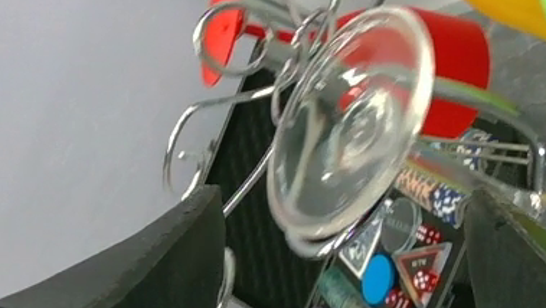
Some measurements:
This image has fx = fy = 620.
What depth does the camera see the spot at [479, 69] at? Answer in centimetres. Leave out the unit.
37.4
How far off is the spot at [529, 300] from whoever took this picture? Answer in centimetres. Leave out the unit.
9.6
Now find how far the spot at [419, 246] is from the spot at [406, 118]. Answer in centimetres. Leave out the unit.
45.5
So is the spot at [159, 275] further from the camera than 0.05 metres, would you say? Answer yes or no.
yes
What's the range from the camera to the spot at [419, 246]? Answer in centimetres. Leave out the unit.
59.2
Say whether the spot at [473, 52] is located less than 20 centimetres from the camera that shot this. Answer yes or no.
no
